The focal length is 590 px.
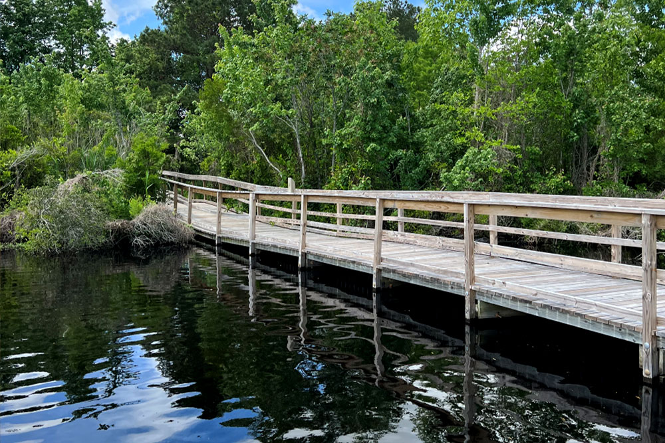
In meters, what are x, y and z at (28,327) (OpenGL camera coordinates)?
(-4.14, -1.45, -8.06)

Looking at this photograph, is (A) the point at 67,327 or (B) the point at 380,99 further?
(B) the point at 380,99

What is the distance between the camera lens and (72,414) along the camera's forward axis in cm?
516

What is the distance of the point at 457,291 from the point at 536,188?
13.1m

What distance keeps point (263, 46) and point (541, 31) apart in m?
9.67

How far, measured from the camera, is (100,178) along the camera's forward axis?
1716 centimetres

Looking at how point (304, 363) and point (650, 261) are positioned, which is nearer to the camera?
point (650, 261)

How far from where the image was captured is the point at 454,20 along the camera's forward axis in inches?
786

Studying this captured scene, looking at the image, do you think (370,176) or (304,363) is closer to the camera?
(304,363)

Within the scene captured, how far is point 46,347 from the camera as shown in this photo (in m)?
7.16

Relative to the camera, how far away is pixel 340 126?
65.3 ft

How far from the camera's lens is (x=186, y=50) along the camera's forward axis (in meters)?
36.8

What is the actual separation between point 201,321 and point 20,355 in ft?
7.85

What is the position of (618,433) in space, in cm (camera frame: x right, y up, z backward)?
(230, -170, -474)

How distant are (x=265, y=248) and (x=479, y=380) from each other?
8.59 metres

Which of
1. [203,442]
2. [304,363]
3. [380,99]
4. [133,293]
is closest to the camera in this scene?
[203,442]

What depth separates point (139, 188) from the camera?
64.5 feet

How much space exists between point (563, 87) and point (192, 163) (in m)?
15.7

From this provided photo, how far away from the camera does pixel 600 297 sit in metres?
6.67

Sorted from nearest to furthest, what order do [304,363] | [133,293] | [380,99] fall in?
[304,363] < [133,293] < [380,99]

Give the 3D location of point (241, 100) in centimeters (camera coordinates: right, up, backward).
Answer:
(-293, 391, -1908)

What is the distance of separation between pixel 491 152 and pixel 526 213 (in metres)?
11.1

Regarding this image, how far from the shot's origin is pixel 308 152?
20812mm
